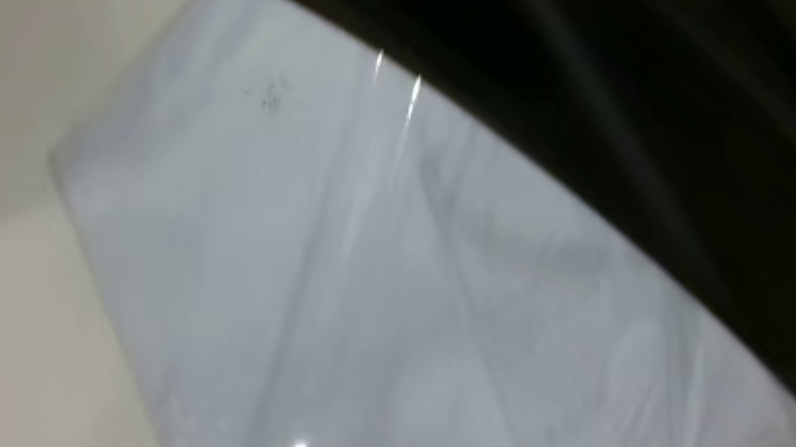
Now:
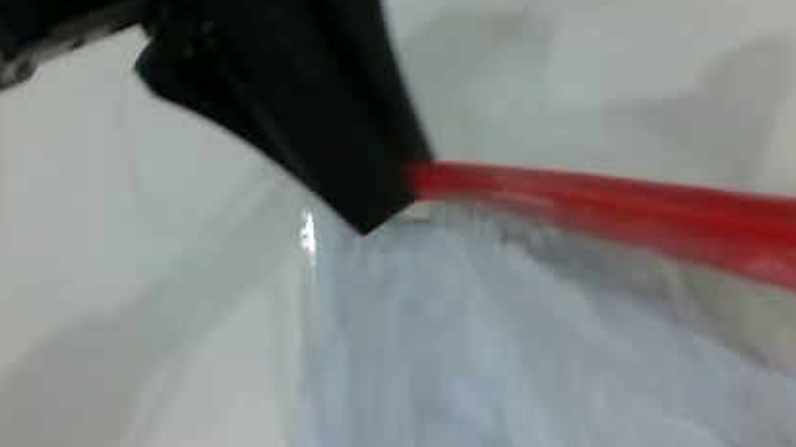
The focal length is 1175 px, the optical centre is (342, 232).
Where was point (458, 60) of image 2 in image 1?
out of view
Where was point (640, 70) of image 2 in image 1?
out of view
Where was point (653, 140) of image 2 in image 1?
out of view
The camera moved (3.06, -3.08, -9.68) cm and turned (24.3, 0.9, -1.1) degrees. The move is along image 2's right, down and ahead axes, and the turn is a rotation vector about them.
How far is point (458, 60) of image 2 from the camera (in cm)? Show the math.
In image 1: out of view, so can't triangulate
Depth ≈ 49.5 cm
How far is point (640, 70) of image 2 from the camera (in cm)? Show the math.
In image 1: out of view, so can't triangulate
Depth ≈ 43.0 cm
